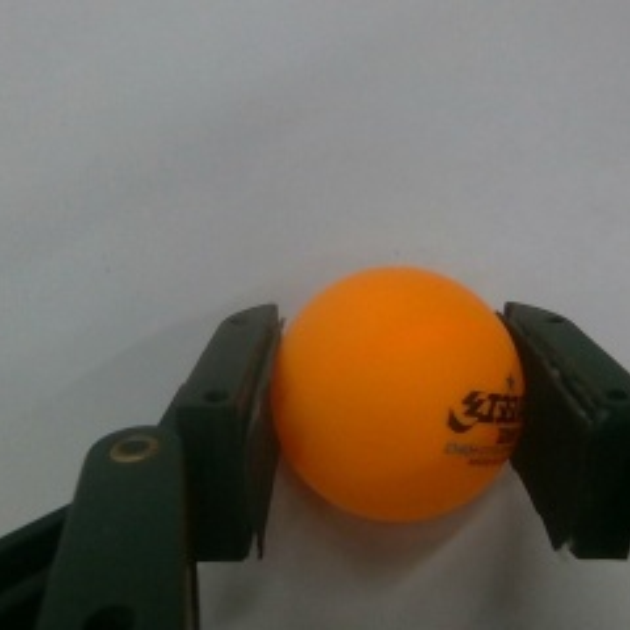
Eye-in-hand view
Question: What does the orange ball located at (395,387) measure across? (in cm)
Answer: That'd be about 3.5 cm.

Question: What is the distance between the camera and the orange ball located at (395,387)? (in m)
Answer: 0.068 m, roughly.

